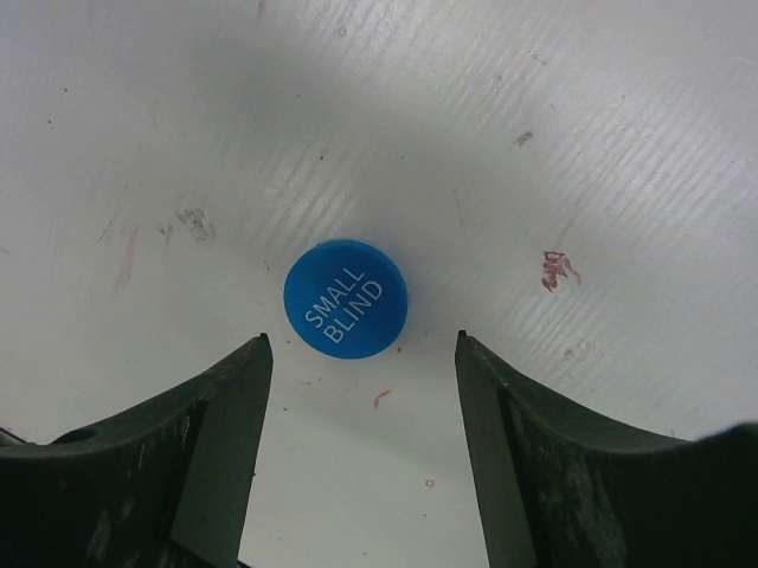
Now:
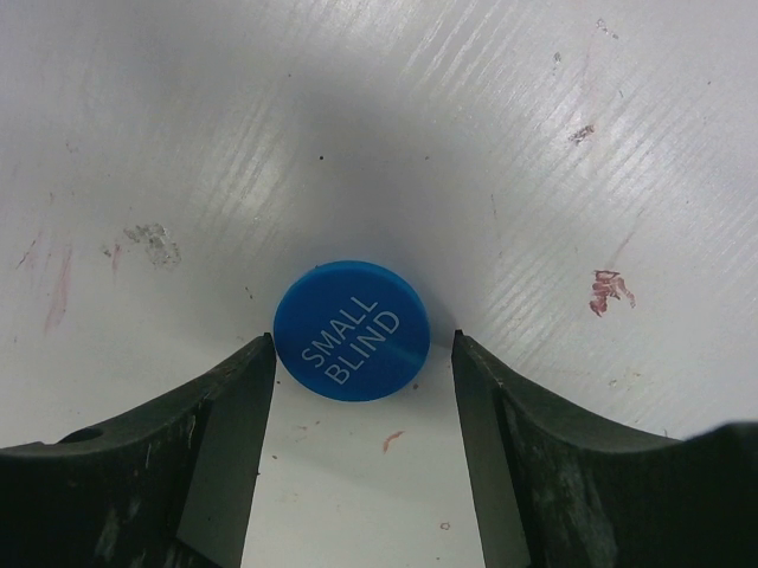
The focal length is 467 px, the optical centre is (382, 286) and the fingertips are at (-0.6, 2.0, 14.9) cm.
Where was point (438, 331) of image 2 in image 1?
[415, 300]
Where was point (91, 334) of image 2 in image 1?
[147, 296]
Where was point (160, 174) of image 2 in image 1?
[203, 170]
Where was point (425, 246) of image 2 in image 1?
[403, 229]
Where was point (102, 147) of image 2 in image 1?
[163, 149]
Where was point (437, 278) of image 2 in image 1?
[413, 256]
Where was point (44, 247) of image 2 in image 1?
[118, 226]
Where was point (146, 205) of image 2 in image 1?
[193, 194]
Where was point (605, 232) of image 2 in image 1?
[550, 219]
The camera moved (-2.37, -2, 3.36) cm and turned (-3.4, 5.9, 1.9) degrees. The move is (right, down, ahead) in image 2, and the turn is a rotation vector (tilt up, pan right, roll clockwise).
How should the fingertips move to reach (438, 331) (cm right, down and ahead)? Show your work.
Same point in image 1: (415, 300)
Lens distortion: small
Corrected for the turn = (415, 300) rotated by (3.4, -5.9, -1.9) degrees = (367, 272)
Parallax in x = 367 - 438 = -71 px
Pixels from centre = 367 - 382 = -15 px
Depth = (focal length × move right - pixels from centre × move ahead) / parallax = (467 × (-2.37) - (-15) × 3.36) / (-71) = (-1106.79 - (-50.4)) / (-71) = -1056.39 / (-71) = 14.9 cm
Right of the camera = (x - centre x) × depth / focal length = (438 - 382) × 14.9 / 467 = 1.8 cm
Down from the camera = (y - centre y) × depth / focal length = (331 - 286) × 14.9 / 467 = 1.4 cm
Offset = (right, down, depth) - fingertips = (1.8, 1.4, 14.9) - (-0.6, 2.0, 14.9) = (2.4, -0.6, 0.0) cm
Would closing now pinch that exact spot? maybe
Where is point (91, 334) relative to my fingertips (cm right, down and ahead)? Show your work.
Same point in image 1: (147, 296)
Lens distortion: small
Corrected for the turn = (147, 296) rotated by (3.4, -5.9, -1.9) degrees = (83, 277)
Parallax in y = 277 - 334 = -57 px
Pixels from centre = 277 - 286 = -9 px
Depth = (focal length × move down - pixels from centre × move ahead) / parallax = (467 × (-2) - (-9) × 3.36) / (-57) = (-934 - (-30.24)) / (-57) = -903.76 / (-57) = 15.9 cm
Right of the camera = (x - centre x) × depth / focal length = (91 - 382) × 15.9 / 467 = -9.9 cm
Down from the camera = (y - centre y) × depth / focal length = (334 - 286) × 15.9 / 467 = 1.6 cm
Offset = (right, down, depth) - fingertips = (-9.9, 1.6, 15.9) - (-0.6, 2.0, 14.9) = (-9.3, -0.4, 1.0) cm
Would closing now pinch that exact spot? no
